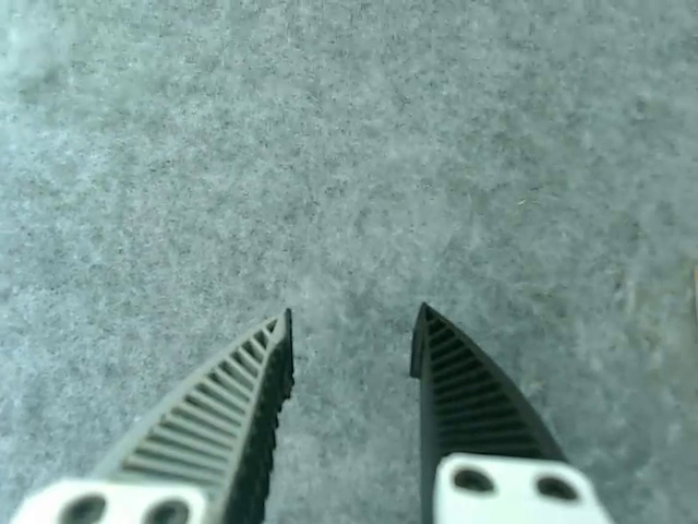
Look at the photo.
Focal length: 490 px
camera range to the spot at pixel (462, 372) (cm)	10.3
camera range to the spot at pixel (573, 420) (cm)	16.7
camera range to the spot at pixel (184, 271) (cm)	17.3
